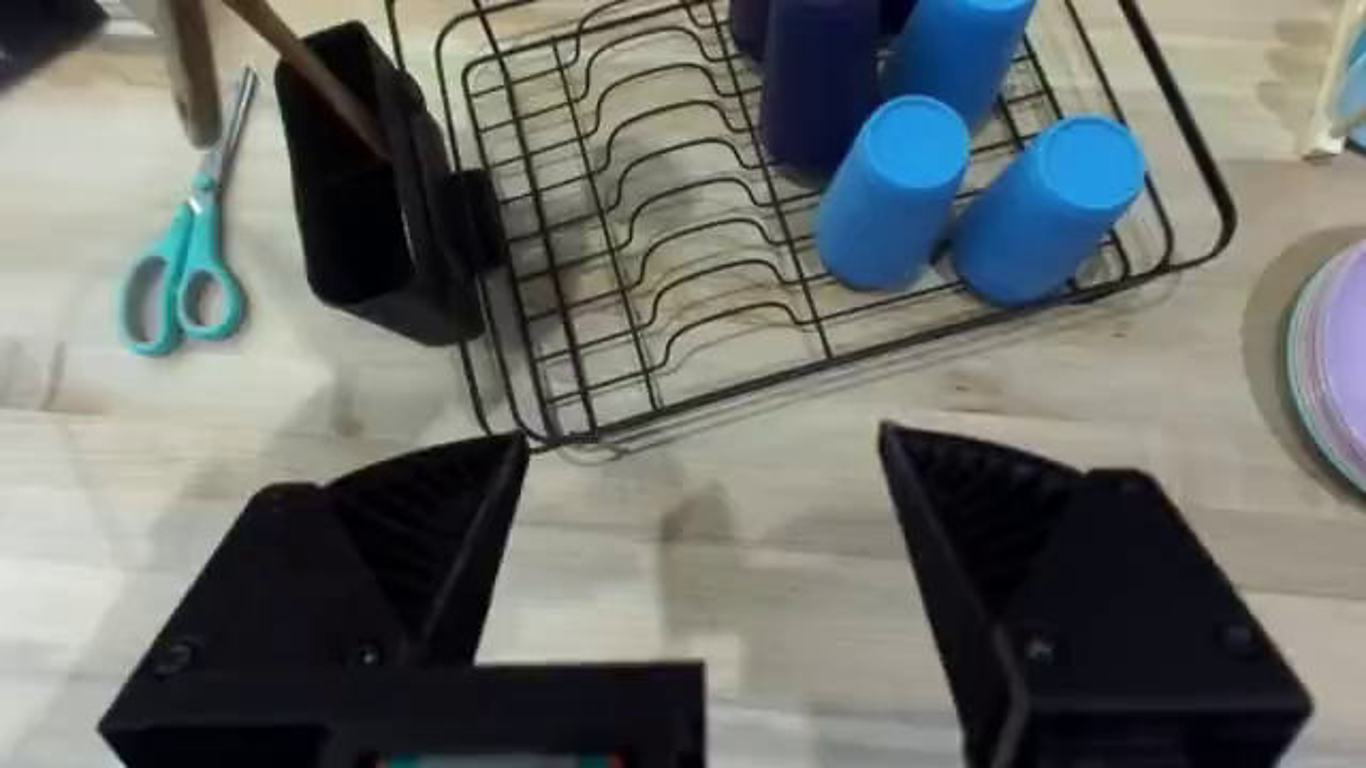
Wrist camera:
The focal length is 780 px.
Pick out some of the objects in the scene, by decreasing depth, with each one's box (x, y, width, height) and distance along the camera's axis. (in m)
1. teal scissors: [117, 66, 141, 290], 0.510 m
2. black wire dish rack: [429, 0, 807, 448], 0.500 m
3. black utensil holder: [275, 21, 229, 325], 0.462 m
4. pastel plastic plate: [1287, 247, 79, 246], 0.442 m
5. blue plastic cup: [881, 0, 156, 132], 0.423 m
6. blue plastic cup: [760, 0, 119, 177], 0.415 m
7. blue plastic cup: [815, 96, 156, 194], 0.405 m
8. wooden utensil: [222, 0, 166, 158], 0.386 m
9. blue plastic cup: [952, 117, 194, 188], 0.384 m

